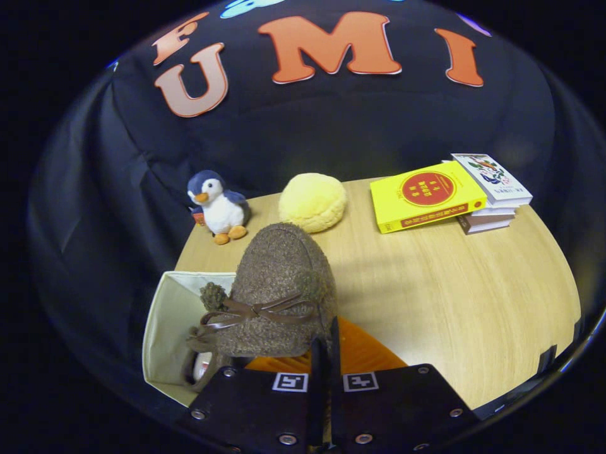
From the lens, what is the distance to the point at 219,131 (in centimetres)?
61.9

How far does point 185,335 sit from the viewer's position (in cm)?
29.7

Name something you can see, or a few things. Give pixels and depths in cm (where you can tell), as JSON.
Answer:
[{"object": "box", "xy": [170, 315], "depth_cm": 28.4}, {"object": "brown shoe", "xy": [280, 290]}]

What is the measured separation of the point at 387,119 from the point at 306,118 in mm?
236

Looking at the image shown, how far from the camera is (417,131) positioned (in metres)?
0.488

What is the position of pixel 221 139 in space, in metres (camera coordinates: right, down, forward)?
(-0.299, -0.361, 0.644)

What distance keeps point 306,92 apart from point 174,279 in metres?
0.613

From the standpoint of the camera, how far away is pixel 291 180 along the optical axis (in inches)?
21.03

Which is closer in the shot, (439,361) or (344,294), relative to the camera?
(439,361)

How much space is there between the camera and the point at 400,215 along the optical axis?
41.6 cm

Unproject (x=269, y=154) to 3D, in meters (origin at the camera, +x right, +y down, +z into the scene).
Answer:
(-0.121, -0.284, 0.670)

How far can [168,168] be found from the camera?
770 millimetres

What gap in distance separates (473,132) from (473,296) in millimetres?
568

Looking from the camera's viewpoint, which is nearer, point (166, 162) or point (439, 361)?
point (439, 361)

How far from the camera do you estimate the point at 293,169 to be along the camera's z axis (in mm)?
703

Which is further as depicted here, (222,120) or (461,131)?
(222,120)

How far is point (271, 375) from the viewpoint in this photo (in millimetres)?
62

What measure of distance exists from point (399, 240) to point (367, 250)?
0.257ft
